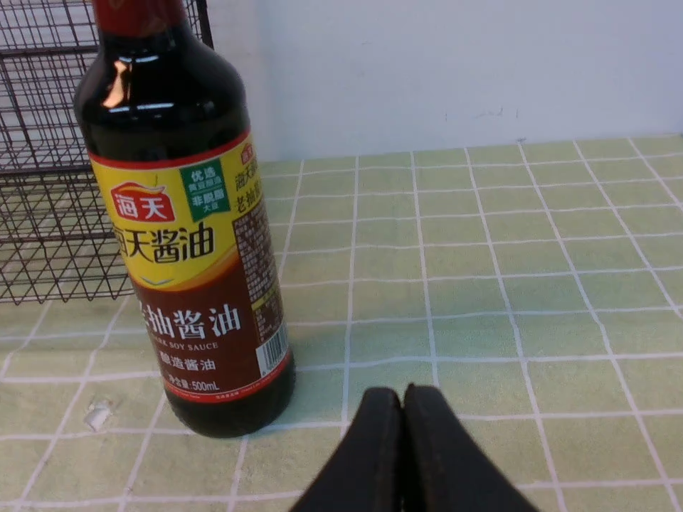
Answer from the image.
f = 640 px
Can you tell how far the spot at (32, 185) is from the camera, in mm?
545
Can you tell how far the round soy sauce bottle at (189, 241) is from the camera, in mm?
238
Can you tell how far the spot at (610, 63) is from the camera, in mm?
545
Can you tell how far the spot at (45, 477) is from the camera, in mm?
294
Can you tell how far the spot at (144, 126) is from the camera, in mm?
211
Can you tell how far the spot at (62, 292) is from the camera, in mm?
411
